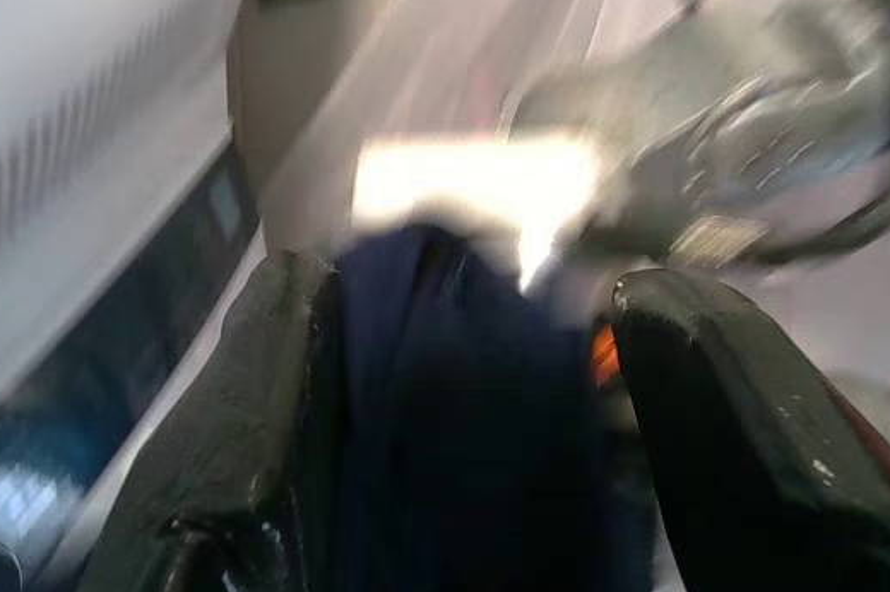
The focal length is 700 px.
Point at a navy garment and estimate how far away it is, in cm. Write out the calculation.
Pixel: (471, 502)
Opposite edges: (350, 432), (596, 432)
Apparent span = 596 - 350 = 246 px
True span ≈ 3.2 cm
Depth = focal length * true span / apparent span = 700 * 3.2 / 246 = 9.1 cm
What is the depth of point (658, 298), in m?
0.085
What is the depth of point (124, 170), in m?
0.320
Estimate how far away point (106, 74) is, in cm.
24.9
